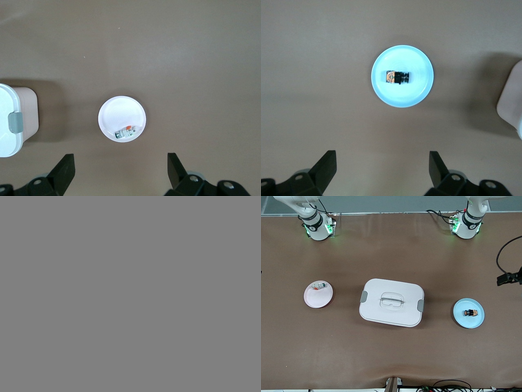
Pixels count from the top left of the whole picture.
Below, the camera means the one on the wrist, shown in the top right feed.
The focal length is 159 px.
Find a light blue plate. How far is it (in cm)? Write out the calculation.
Pixel: (404, 97)
Endpoints: (371, 76), (433, 76)
Size in pixels = 433 - 371 = 62 px
Actual size ~ 18.7 cm
Depth = focal length * actual size / size in pixels = 159 * 18.7 / 62 = 48.0 cm
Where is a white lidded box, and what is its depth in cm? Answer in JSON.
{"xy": [511, 101], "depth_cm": 42.9}
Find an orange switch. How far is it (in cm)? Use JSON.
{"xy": [397, 77], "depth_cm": 46.0}
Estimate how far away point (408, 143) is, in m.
0.553
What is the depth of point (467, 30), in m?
0.452
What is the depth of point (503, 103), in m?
0.463
